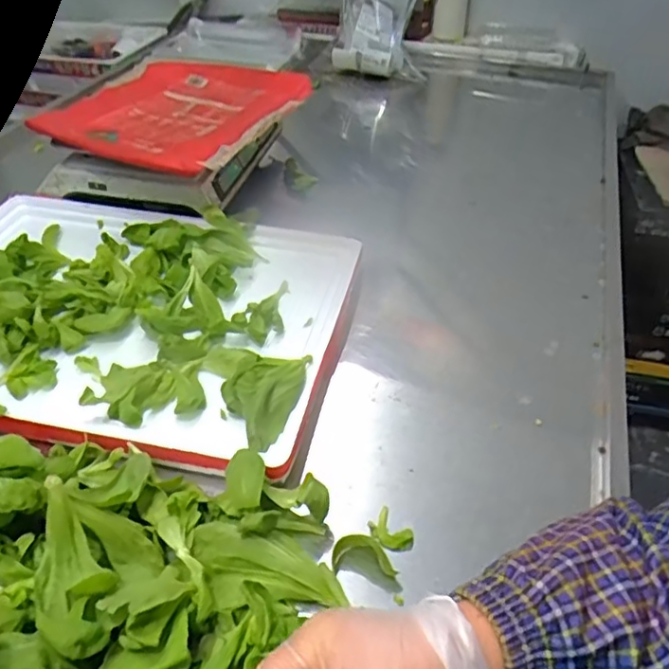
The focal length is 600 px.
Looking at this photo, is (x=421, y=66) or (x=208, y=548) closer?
(x=208, y=548)

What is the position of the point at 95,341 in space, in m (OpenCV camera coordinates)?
(-0.274, 0.008, 0.693)

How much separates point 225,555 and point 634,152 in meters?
1.470

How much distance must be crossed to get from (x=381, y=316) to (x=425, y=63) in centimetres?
110.0

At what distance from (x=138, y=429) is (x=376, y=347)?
5.936 feet

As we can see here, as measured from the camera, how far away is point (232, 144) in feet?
2.893

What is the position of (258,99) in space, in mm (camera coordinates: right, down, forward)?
(-127, -393, 1009)

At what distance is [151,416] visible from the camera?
0.601m

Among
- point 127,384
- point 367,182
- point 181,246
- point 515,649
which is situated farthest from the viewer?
point 367,182

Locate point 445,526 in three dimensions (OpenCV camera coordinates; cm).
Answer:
(10.1, 17.4, 54.7)

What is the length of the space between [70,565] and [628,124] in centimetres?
162.1

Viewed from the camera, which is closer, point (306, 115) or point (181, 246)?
point (181, 246)

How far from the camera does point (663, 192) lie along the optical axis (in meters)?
1.334

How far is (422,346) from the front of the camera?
7.744 ft

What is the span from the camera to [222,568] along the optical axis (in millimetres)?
492

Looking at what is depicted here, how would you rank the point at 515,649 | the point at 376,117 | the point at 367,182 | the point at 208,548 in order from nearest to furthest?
the point at 515,649 → the point at 208,548 → the point at 376,117 → the point at 367,182

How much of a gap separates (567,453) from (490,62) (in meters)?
1.042

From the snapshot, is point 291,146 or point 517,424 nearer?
point 517,424

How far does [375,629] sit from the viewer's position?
0.291m

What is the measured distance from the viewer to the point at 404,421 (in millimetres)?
633

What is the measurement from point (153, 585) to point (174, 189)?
0.575 metres

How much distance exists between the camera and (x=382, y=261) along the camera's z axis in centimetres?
214.0

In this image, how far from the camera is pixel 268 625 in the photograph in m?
0.414
